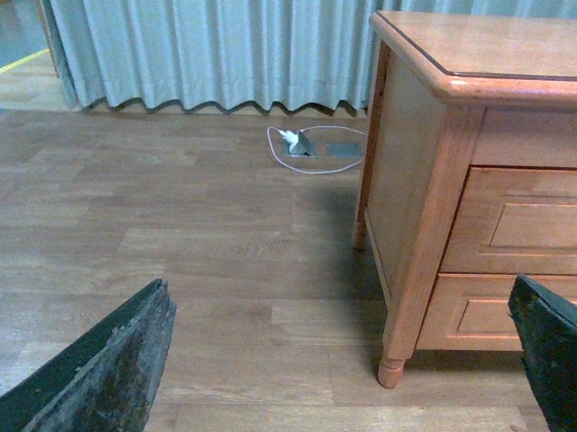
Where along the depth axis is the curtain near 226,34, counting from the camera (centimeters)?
154.4 centimetres

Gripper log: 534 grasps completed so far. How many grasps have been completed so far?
So far, 534 grasps have been completed.

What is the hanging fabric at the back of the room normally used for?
Covering a window

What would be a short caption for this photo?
Room seen from a robot gripper

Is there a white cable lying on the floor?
Yes, there is.

